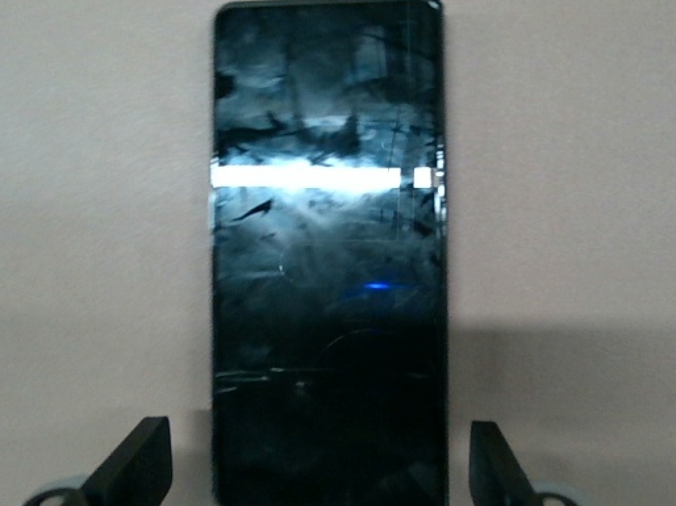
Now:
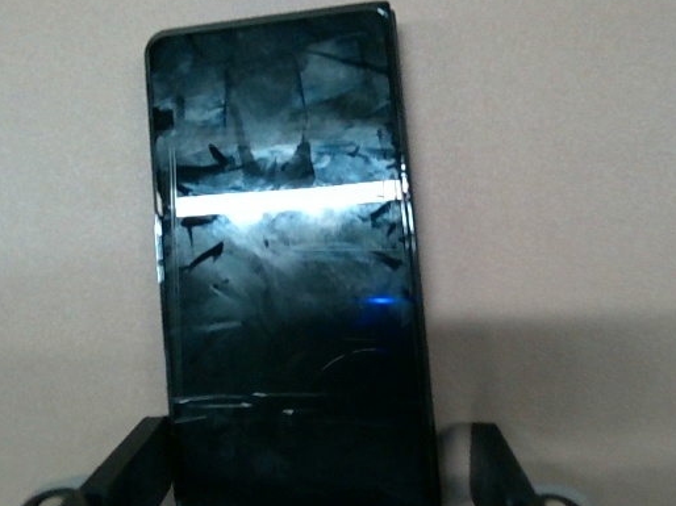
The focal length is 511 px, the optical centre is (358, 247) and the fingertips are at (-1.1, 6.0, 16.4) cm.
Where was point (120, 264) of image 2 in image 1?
[172, 213]
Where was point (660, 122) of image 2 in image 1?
[672, 126]
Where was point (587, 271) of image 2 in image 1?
[594, 254]
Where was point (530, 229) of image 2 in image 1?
[546, 212]
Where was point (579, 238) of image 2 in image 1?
[589, 224]
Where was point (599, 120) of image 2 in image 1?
[617, 119]
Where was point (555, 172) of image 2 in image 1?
[573, 163]
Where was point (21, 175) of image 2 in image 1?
[86, 124]
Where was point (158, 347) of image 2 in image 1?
[203, 290]
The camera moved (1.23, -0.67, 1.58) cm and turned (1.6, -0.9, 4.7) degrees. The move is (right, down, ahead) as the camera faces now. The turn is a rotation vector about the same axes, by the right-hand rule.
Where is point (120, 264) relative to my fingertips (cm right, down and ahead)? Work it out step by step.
In image 1: (172, 213)
Lens distortion: small
Without the rotation = (172, 213) rotated by (-1.6, 0.9, -4.7) degrees = (180, 242)
Parallax in x = 180 - 120 = 60 px
Pixels from centre = 180 - 358 = -178 px
Depth = (focal length × move right - pixels from centre × move ahead) / parallax = (511 × 1.23 - (-178) × 1.58) / 60 = (628.53 - (-281.24)) / 60 = 909.77 / 60 = 15.2 cm
Right of the camera = (x - centre x) × depth / focal length = (120 - 358) × 15.2 / 511 = -7.1 cm
Down from the camera = (y - centre y) × depth / focal length = (264 - 247) × 15.2 / 511 = 0.5 cm
Offset = (right, down, depth) - fingertips = (-7.1, 0.5, 15.2) - (-1.1, 6.0, 16.4) = (-6.0, -5.5, -1.2) cm
Would closing now pinch that exact spot? no
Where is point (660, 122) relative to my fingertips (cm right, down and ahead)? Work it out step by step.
In image 1: (672, 126)
Lens distortion: small
Without the rotation = (672, 126) rotated by (-1.6, 0.9, -4.7) degrees = (670, 114)
Parallax in x = 670 - 660 = 10 px
Pixels from centre = 670 - 358 = 312 px
Depth = (focal length × move right - pixels from centre × move ahead) / parallax = (511 × 1.23 - 312 × 1.58) / 10 = (628.53 - 492.96) / 10 = 135.57 / 10 = 13.6 cm
Right of the camera = (x - centre x) × depth / focal length = (660 - 358) × 13.6 / 511 = 8.0 cm
Down from the camera = (y - centre y) × depth / focal length = (122 - 247) × 13.6 / 511 = -3.3 cm
Offset = (right, down, depth) - fingertips = (8.0, -3.3, 13.6) - (-1.1, 6.0, 16.4) = (9.1, -9.3, -2.8) cm
Would closing now pinch that exact spot? no
